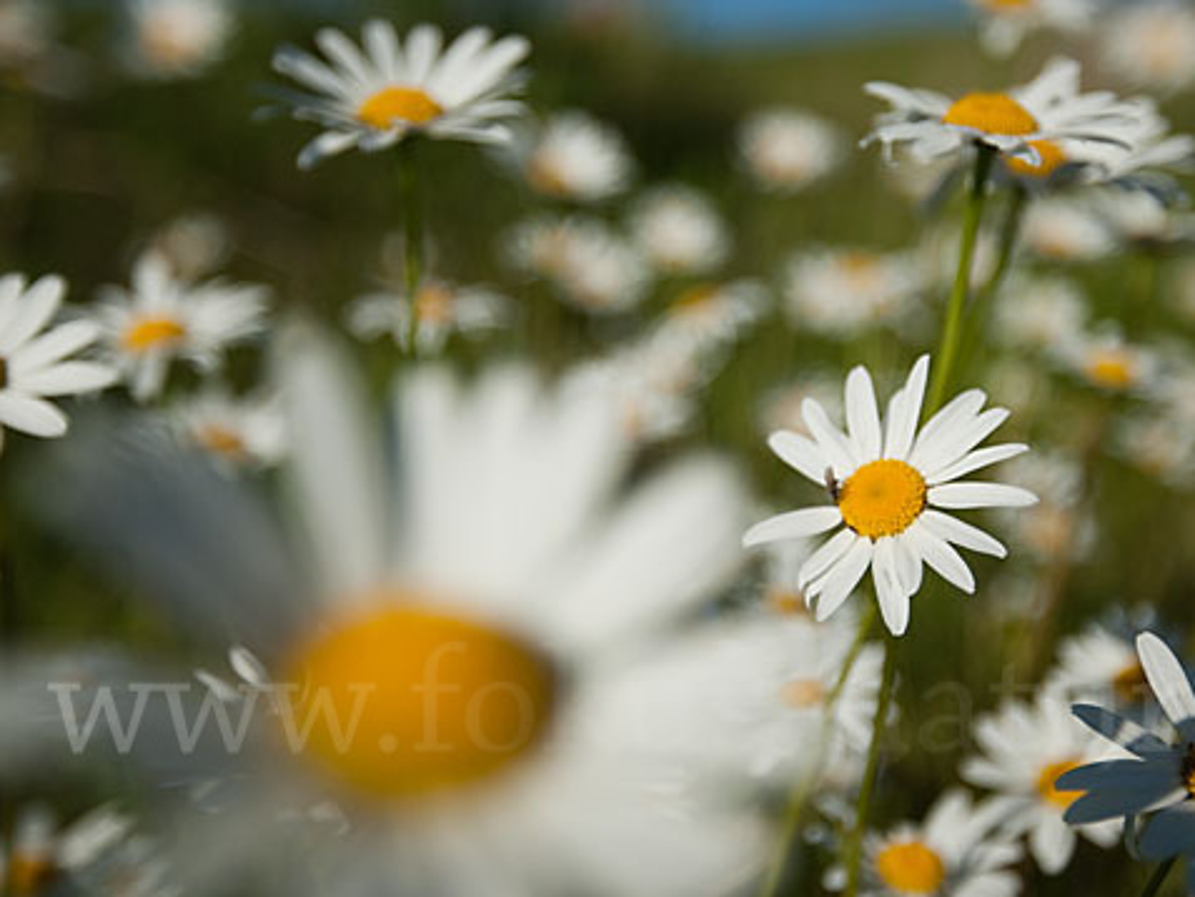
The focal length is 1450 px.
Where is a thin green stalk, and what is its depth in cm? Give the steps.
Pixel: (960, 284)
Opposite edges: (930, 417), (985, 146)
Size in the image = sqrt((985 - 930)^2 + (417 - 146)^2) = 277 px
Actual size: about 4.3 cm
Distance = focal length * actual size / size in the image = 1450 * 4.3 / 277 = 22.5 cm
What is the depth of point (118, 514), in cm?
15.1
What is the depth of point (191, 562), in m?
0.16
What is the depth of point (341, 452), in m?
0.18
